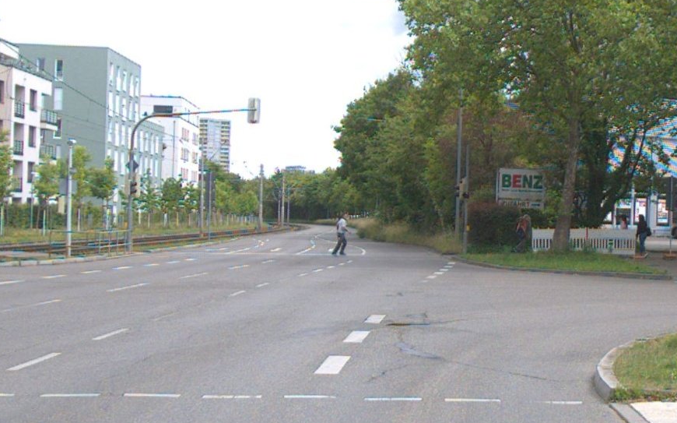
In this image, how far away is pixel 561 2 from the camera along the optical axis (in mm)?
42063

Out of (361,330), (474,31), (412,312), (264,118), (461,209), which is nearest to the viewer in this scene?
(361,330)

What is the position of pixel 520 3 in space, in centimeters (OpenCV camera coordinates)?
(674, -733, 4623)

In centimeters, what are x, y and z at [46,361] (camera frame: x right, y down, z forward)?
(-306, 151, 1362)

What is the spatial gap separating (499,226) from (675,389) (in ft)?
139

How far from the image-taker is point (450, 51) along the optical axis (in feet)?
139

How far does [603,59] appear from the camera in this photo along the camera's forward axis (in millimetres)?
41380

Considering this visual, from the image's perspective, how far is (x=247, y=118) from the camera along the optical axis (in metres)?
53.8

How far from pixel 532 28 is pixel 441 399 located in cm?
3784

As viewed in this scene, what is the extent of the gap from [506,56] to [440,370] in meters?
29.9

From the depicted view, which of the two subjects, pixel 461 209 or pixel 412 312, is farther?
pixel 461 209

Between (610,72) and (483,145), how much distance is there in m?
21.4

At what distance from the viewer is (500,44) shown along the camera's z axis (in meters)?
43.2

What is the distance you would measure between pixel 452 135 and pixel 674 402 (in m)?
50.4

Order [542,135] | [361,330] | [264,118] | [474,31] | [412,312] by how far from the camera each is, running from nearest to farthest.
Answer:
[361,330] → [412,312] → [474,31] → [542,135] → [264,118]

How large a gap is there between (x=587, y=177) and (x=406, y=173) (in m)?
21.0

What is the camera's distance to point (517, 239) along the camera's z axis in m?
53.2

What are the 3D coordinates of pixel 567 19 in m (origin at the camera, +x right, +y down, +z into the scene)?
(8.51, -6.79, 46.18)

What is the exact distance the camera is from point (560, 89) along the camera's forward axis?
147 ft

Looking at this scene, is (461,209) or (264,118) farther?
(461,209)

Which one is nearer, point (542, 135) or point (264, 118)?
point (542, 135)

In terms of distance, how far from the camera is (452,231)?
6026cm

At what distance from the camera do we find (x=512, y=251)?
149 ft
